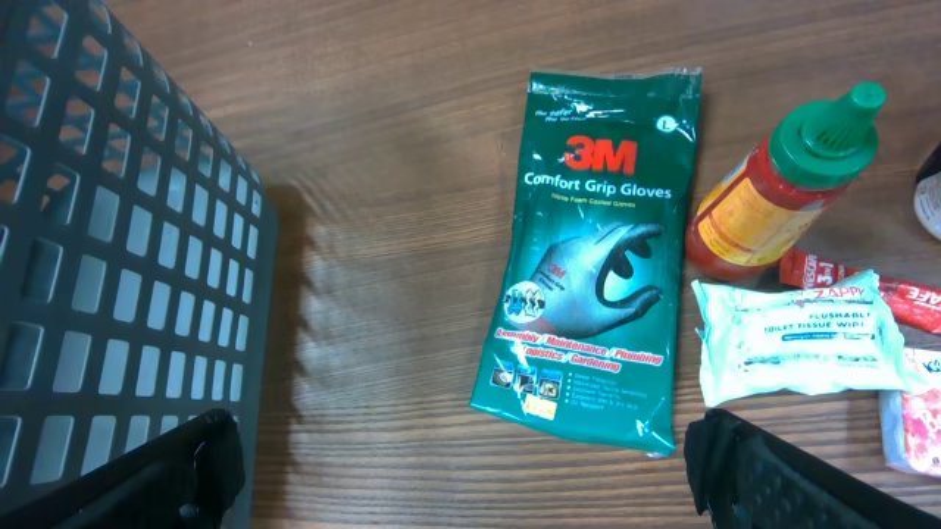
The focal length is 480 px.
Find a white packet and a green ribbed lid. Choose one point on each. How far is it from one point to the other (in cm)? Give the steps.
White packet: pixel (812, 340), depth ~ 29.6 cm
Green ribbed lid: pixel (825, 140), depth ~ 21.0 cm
Difference in the image plane ~ 11.7 cm
Depth difference = 29.6 - 21.0 = 8.6 cm
Straight-line distance = sqrt(difference in the image plane**2 + depth difference**2) = sqrt(11.7**2 + 8.6**2) = 14.5 cm
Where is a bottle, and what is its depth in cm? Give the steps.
Location: (759, 210)
Edges: (758, 146), (823, 210)
Apparent size = sqrt((823 - 758)**2 + (210 - 146)**2) = 91 px
Actual size ~ 4.7 cm
Distance from the camera = focal length * actual size / apparent size = 480 * 4.7 / 91 = 24.8 cm
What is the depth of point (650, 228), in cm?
35.5
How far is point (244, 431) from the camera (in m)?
0.356
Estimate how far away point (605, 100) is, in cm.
39.5
